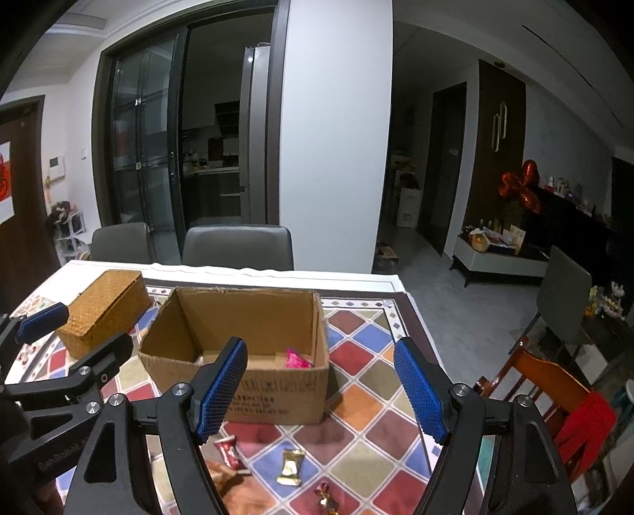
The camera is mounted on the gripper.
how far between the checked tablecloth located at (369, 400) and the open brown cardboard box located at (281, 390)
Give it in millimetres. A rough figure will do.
My estimate is 179 mm.
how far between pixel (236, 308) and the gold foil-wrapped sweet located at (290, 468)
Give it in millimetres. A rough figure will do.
My estimate is 250 mm.
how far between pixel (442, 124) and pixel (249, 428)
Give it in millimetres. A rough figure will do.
My estimate is 3537 mm.
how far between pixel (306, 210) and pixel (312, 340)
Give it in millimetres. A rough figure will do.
My estimate is 1094 mm.
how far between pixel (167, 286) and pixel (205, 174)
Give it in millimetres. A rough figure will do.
My estimate is 3085 mm.
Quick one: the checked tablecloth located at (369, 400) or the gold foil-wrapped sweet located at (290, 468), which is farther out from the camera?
Probably the checked tablecloth.
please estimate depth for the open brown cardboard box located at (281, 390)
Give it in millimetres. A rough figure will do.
I'd estimate 248 mm.
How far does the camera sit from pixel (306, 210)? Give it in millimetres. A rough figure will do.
1382 mm or so.
